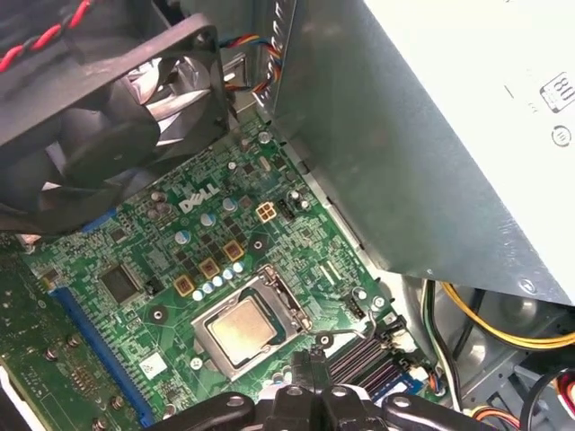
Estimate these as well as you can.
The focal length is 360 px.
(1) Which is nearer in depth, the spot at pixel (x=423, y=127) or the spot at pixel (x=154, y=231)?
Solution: I'd say the spot at pixel (x=423, y=127).
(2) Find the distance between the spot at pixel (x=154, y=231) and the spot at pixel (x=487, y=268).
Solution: Somewhere around 184mm.
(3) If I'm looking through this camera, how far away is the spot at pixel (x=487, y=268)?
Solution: Maybe 125mm.
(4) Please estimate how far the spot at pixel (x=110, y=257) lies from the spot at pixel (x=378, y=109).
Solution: approx 182mm
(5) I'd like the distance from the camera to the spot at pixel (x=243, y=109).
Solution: 207mm or so.
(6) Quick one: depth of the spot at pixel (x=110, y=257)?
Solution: Roughly 219mm.
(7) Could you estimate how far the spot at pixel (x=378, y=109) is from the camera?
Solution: I'd estimate 125mm.
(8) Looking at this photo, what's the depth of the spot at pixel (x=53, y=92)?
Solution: Maybe 84mm.
